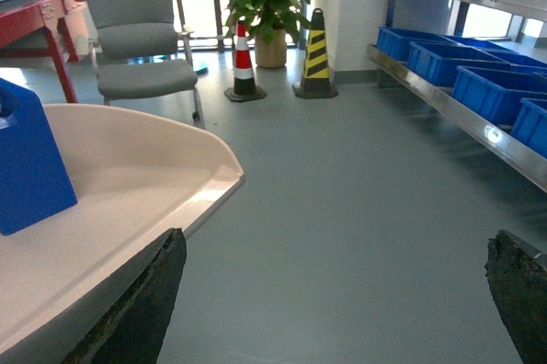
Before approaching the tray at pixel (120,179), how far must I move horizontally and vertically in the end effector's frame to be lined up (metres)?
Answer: 0.150 metres to the left, 0.084 metres down
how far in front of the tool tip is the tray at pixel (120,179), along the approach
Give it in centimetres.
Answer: 15.7 centimetres
